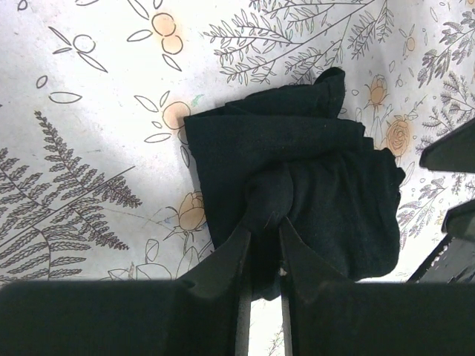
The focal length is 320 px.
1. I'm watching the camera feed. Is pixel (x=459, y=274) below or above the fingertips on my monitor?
below
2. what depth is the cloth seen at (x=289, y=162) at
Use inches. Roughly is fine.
6 inches
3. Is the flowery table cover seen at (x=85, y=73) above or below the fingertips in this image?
above
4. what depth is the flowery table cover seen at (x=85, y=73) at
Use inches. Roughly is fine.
5 inches
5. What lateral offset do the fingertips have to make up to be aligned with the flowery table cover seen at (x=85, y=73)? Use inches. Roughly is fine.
3 inches left
